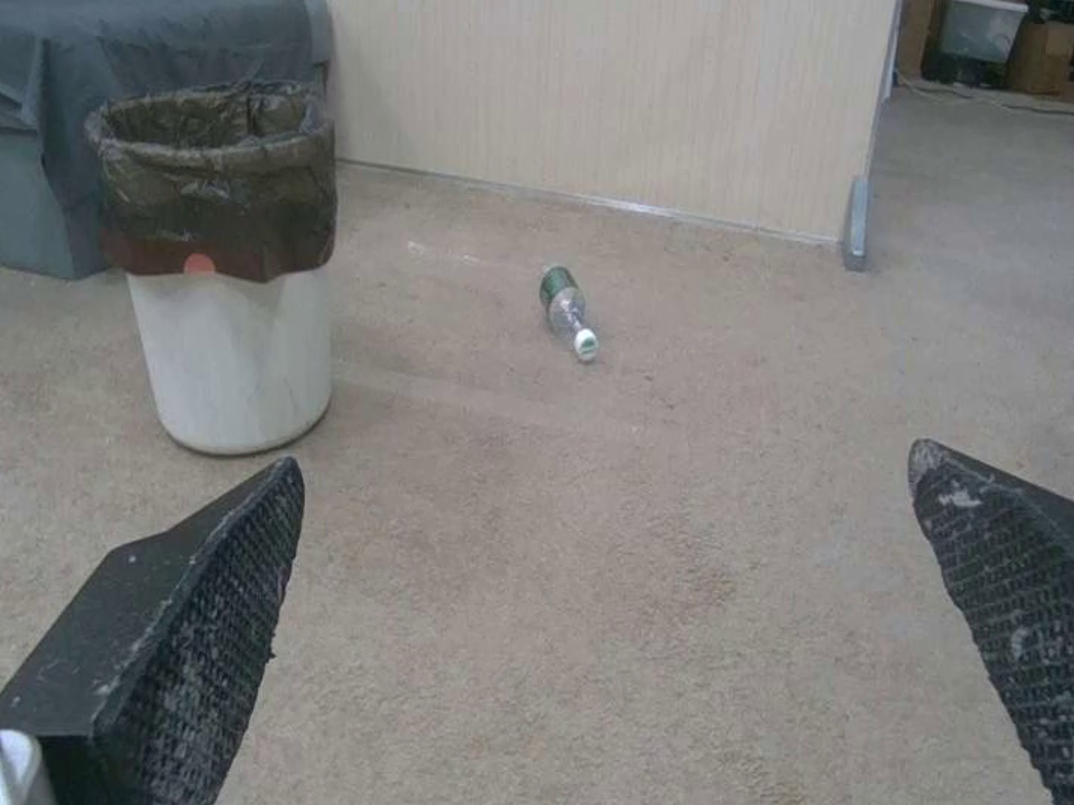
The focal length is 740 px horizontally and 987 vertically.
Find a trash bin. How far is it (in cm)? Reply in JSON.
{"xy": [219, 177], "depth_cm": 63.7}
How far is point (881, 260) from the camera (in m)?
1.38
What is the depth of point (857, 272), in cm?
130.7
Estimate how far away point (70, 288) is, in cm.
102.9
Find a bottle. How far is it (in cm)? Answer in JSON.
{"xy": [560, 294], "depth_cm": 101.2}
